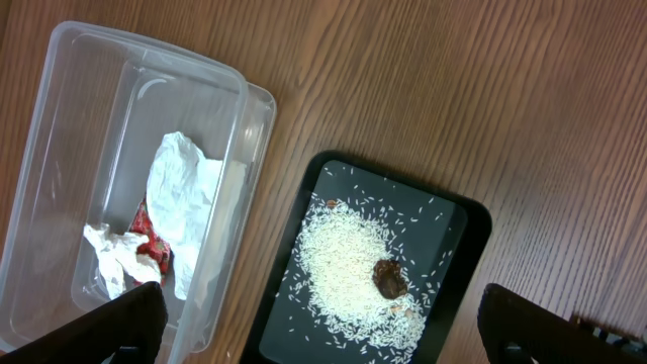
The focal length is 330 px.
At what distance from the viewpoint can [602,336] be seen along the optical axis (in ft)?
1.12

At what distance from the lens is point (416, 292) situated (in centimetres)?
36.3

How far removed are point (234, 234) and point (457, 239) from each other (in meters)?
0.25

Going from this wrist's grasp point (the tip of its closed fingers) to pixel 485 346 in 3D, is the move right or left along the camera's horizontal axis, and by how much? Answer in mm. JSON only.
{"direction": "right", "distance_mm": 47}

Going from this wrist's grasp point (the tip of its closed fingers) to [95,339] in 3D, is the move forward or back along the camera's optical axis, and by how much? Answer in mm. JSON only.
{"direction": "back", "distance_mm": 28}

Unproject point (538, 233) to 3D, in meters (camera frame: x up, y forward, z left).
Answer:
(-0.056, 0.346, -0.232)

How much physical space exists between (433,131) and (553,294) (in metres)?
0.22

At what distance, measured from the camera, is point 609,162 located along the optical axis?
33.4 cm

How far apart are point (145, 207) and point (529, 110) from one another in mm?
423

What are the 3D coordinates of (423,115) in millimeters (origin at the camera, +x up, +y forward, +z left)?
(70, 352, -110)

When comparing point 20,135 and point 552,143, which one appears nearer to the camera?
point 552,143

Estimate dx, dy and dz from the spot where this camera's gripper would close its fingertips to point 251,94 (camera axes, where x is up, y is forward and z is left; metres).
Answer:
(0.112, 0.197, 0.062)

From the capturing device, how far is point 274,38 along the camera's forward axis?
0.36 m

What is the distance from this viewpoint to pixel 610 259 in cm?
34.0

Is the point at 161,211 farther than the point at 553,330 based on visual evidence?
Yes

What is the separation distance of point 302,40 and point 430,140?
0.18 m

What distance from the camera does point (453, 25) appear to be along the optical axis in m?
0.34

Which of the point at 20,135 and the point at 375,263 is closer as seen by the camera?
the point at 375,263

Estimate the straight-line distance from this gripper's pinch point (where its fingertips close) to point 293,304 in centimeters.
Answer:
30.9

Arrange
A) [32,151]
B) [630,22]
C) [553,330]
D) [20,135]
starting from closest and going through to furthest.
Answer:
[553,330], [32,151], [630,22], [20,135]

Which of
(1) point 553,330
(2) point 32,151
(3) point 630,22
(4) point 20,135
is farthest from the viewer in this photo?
(4) point 20,135

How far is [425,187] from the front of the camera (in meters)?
0.35

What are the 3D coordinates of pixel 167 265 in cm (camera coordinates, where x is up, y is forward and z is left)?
(-9.9, 38.1, 17.9)

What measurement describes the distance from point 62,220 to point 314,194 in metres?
0.28

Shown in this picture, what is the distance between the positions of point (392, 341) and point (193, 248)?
248mm

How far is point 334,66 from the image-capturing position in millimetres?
360

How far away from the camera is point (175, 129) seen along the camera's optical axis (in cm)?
38.1
